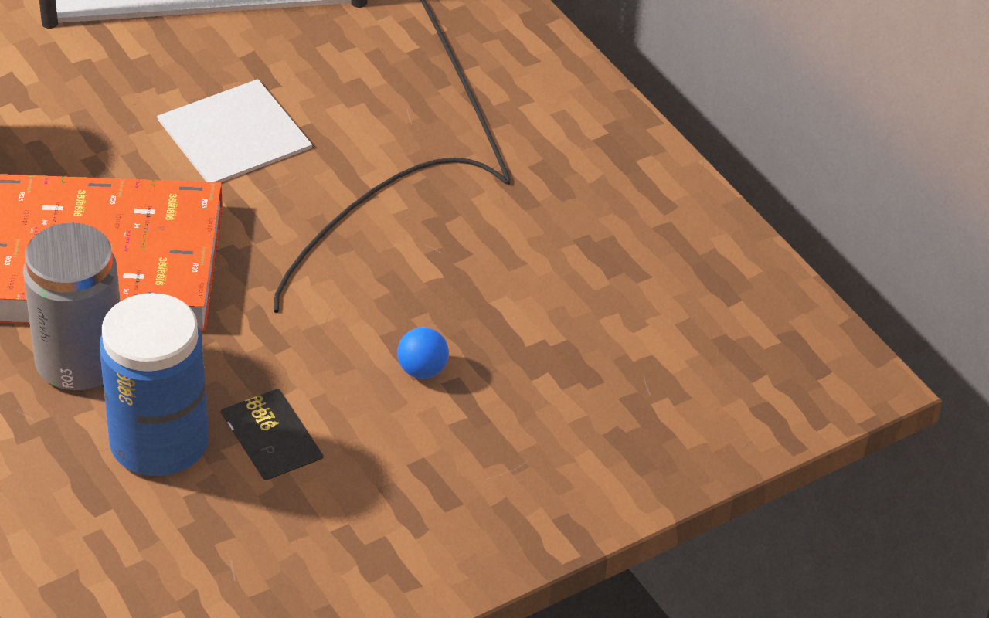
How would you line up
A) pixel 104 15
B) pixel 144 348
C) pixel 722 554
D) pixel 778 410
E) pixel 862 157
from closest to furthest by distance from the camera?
pixel 144 348 < pixel 778 410 < pixel 862 157 < pixel 104 15 < pixel 722 554

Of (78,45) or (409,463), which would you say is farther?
(78,45)

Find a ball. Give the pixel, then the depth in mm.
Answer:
(423, 353), 2283 mm

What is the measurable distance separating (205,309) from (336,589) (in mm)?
319

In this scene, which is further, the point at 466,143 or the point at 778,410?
the point at 466,143

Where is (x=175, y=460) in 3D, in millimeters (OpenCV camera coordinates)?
(-254, 120, 2214)

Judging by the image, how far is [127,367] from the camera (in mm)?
2141

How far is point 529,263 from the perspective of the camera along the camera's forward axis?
95.01 inches

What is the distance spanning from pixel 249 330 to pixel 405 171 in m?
0.235

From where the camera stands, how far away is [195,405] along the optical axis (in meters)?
2.191

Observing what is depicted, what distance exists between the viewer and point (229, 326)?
2349mm

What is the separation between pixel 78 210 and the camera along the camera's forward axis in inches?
94.48

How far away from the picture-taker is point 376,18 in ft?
8.661

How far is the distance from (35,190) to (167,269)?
0.155m

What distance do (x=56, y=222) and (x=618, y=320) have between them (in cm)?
49.0

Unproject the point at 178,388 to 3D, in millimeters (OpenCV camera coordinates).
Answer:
(-245, 62, 2160)

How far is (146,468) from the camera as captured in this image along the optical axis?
2216 millimetres

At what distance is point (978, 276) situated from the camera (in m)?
2.364
